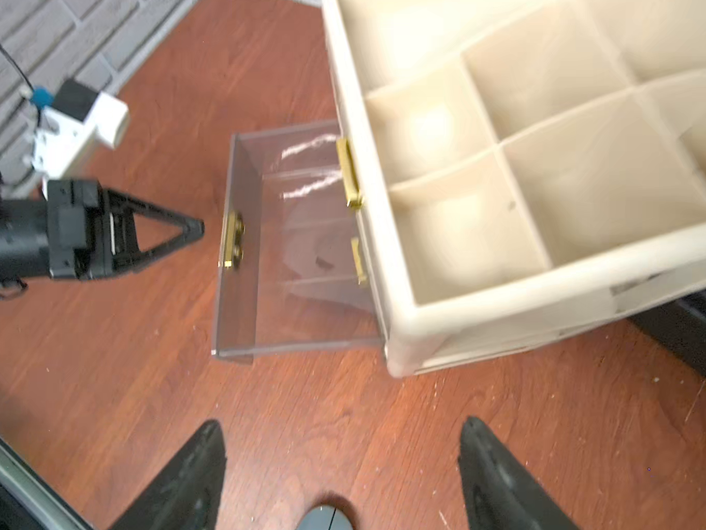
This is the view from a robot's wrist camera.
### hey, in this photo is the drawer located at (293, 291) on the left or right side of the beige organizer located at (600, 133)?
left

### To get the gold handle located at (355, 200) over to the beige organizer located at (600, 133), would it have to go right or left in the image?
right

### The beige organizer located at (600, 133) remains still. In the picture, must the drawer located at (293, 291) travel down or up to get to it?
up

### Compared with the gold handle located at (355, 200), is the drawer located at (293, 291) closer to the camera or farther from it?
farther

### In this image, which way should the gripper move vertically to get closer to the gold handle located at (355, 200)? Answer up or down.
up

